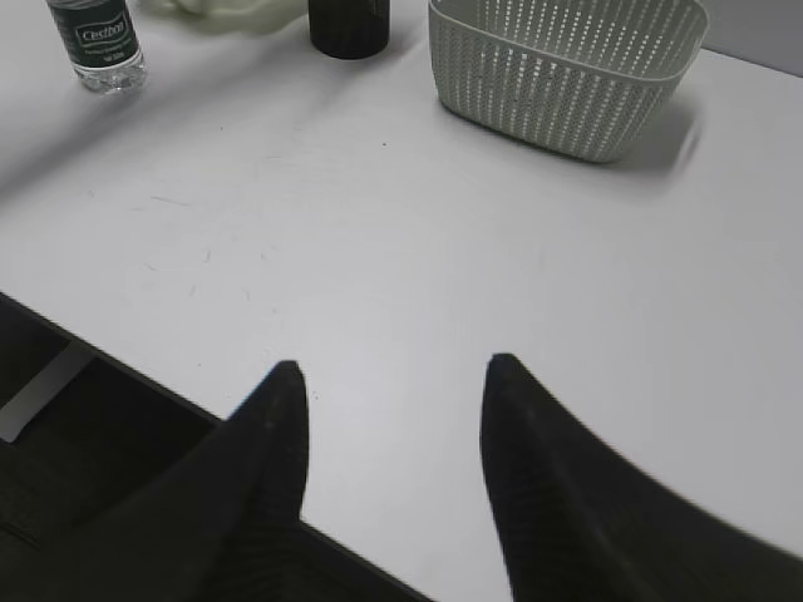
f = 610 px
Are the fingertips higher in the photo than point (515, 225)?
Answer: no
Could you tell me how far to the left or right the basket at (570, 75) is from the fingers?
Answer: 5.3in to the right
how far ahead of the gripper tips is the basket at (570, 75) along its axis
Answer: 14.7in
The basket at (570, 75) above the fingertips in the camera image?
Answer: yes
